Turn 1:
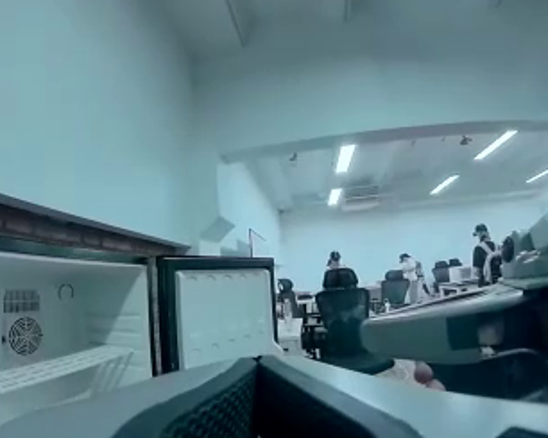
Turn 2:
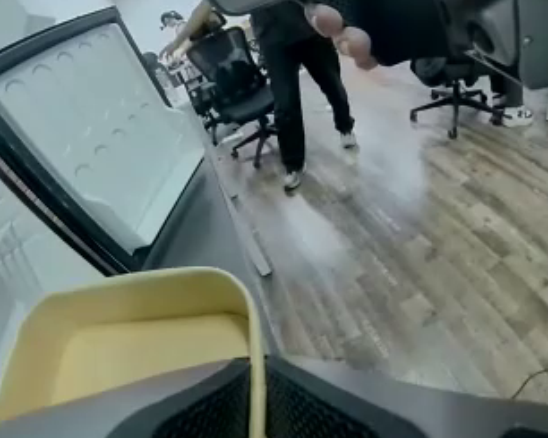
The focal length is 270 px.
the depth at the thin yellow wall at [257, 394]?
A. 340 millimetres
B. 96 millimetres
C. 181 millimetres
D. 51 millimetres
B
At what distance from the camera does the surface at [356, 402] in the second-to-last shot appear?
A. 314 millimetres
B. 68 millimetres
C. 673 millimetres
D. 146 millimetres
B
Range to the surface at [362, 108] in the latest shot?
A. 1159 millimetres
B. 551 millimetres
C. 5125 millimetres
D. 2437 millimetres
D
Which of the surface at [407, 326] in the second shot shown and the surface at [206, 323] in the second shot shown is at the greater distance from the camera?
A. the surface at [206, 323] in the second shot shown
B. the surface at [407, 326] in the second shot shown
B
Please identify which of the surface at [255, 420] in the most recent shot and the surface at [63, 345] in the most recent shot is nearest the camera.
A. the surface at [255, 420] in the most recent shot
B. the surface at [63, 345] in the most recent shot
A
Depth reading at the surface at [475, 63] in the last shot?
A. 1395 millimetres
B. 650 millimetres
A
